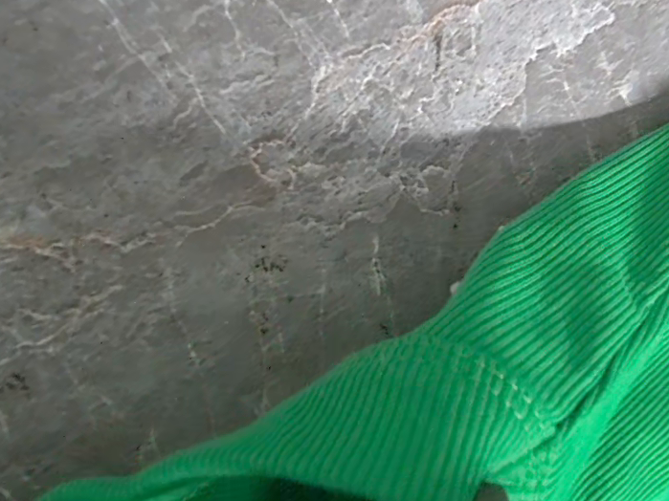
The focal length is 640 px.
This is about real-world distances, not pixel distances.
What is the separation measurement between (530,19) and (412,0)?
31 millimetres

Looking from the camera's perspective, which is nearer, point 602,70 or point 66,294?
point 66,294

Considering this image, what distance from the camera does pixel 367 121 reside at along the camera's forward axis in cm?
13.8

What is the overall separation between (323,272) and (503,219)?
44mm

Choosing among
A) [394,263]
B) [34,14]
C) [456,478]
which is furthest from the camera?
[394,263]

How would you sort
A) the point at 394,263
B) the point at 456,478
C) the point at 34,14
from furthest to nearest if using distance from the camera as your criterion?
1. the point at 394,263
2. the point at 34,14
3. the point at 456,478

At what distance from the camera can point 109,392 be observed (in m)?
0.13

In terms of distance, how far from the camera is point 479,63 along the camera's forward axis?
142 mm

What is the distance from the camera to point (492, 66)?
0.470 ft

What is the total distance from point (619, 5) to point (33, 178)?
0.441ft

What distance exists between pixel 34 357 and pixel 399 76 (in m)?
0.09

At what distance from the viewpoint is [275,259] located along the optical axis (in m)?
0.14

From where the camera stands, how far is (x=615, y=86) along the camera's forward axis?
0.15 m

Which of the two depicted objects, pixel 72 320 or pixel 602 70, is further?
pixel 602 70

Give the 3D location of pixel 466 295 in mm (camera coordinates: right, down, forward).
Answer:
(27, 8, 126)

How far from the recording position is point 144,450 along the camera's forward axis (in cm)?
13.5

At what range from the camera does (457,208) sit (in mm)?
145

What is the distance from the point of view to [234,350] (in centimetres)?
13.7

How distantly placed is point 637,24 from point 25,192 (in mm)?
141

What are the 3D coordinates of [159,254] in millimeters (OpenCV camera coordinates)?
(-31, 0, 132)

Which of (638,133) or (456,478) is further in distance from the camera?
(638,133)

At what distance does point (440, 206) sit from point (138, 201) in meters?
0.06

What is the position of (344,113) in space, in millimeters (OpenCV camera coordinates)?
(3, -28, 137)
